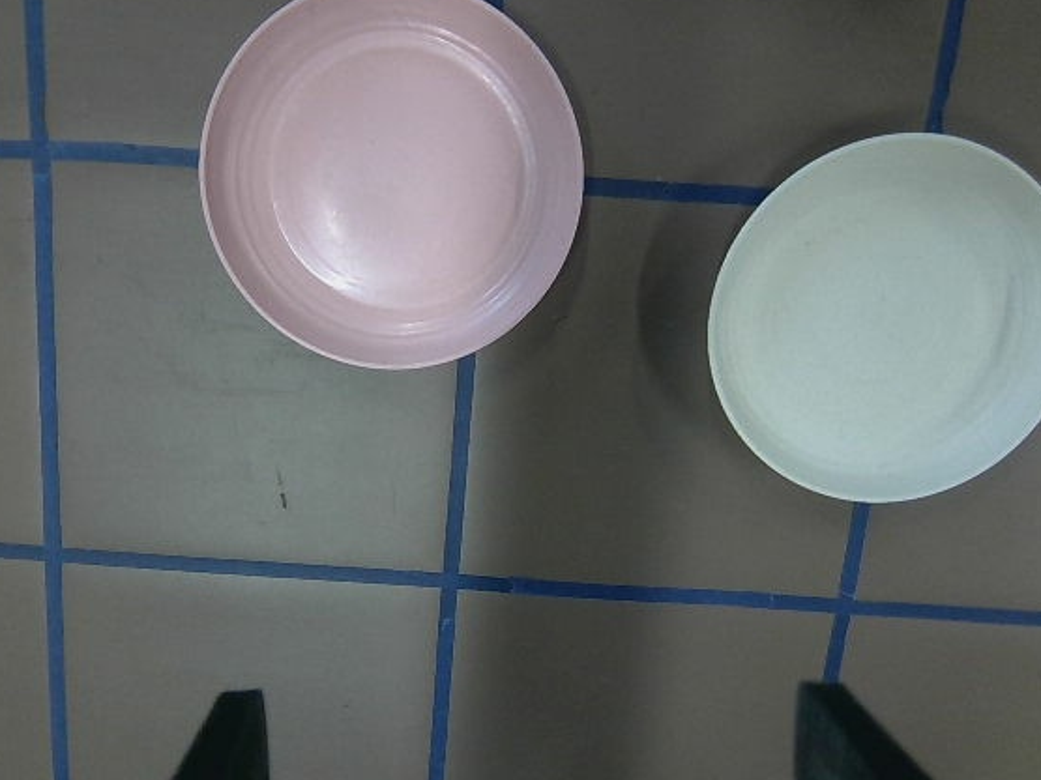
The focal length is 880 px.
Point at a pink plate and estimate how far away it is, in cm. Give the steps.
Location: (392, 148)
Endpoints: (201, 172), (581, 172)
Span in pixels = 581 - 201 = 380 px
True span ≈ 19.8 cm
Depth = focal length · true span / span in pixels = 880 · 19.8 / 380 = 45.9 cm
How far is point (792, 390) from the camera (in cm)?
49.0
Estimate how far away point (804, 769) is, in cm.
13.4
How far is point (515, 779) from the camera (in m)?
0.561
